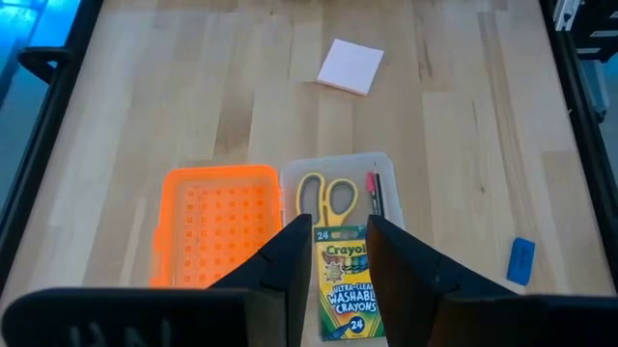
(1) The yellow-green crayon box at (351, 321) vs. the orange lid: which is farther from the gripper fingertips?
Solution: The orange lid
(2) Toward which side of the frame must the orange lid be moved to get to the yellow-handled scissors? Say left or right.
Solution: Right
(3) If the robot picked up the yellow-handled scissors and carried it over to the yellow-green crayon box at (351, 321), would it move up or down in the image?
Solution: Down
